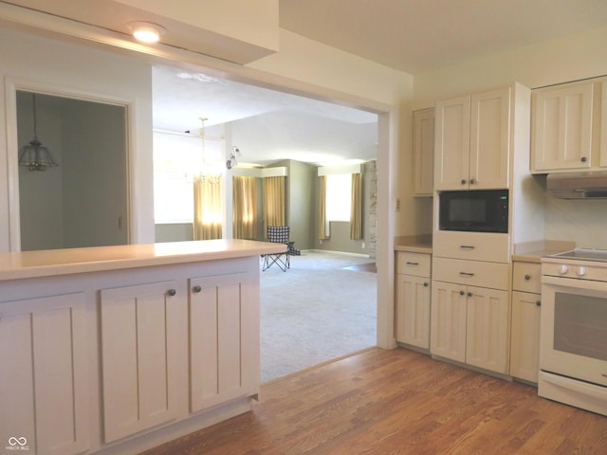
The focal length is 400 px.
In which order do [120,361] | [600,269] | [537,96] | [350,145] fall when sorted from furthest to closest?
[350,145] > [537,96] > [600,269] > [120,361]

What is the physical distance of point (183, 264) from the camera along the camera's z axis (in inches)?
82.8

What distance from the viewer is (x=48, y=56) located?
2.97m

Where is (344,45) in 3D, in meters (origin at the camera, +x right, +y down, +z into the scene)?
(0.31, -1.35, 2.99)

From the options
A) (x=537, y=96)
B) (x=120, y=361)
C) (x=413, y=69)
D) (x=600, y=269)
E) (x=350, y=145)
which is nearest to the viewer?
(x=120, y=361)

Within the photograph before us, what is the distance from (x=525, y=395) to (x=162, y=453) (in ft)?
7.48

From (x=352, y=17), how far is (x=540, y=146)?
1641 millimetres

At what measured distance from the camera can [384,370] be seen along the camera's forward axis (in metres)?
3.11

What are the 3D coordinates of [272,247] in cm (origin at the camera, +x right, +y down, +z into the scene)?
(-17, 11, 227)

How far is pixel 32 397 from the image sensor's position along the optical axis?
1.66 meters

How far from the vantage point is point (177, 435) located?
2.16 m

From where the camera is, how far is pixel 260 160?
36.7 feet

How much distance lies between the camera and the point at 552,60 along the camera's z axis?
2.89 metres

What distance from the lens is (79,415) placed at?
1.78m

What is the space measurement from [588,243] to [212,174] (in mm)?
5636

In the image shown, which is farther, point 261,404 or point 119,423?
point 261,404

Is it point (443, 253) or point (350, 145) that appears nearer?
point (443, 253)

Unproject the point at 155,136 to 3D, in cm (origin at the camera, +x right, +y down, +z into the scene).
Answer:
(-262, -161, 712)

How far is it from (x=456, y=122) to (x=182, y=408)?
2711mm

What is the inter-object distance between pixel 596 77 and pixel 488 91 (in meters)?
0.66

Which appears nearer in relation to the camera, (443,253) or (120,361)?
(120,361)

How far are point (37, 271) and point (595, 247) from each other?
3443 mm

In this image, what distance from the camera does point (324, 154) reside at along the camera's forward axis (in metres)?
10.2
